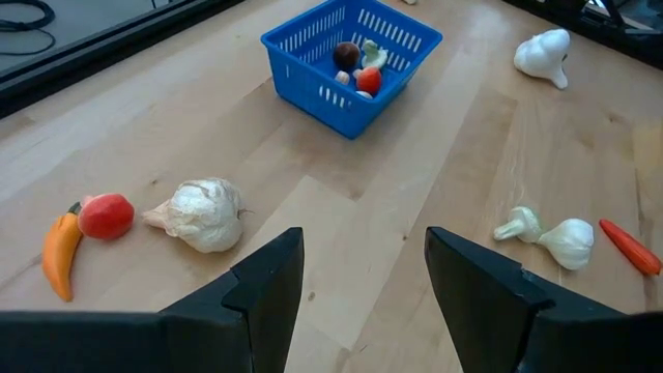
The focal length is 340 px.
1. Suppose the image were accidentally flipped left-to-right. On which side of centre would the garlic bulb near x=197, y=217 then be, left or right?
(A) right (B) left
(A)
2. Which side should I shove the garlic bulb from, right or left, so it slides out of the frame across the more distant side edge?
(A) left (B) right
(A)
